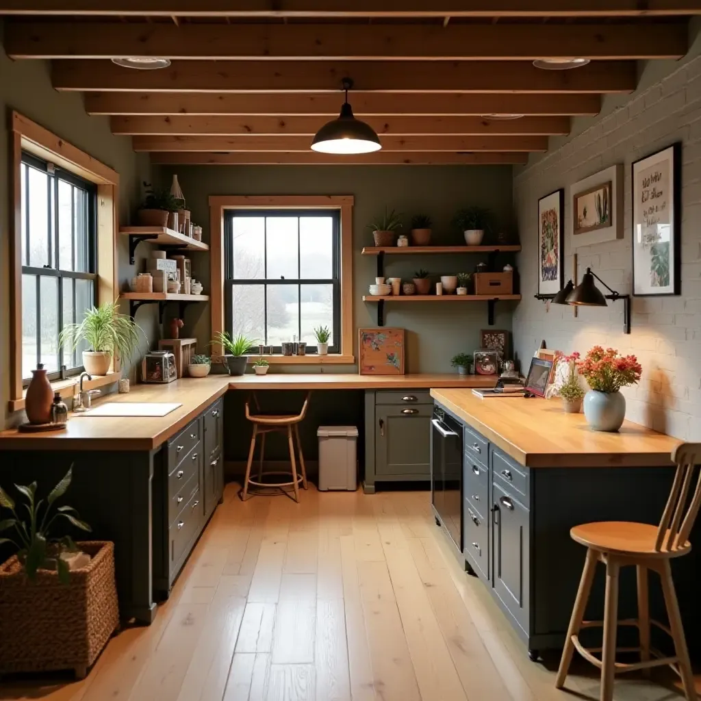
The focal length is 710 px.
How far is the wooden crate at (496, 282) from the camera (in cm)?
564.1
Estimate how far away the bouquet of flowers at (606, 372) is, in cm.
320.8
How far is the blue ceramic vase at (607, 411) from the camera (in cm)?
319.1
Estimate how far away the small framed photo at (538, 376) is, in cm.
452.0
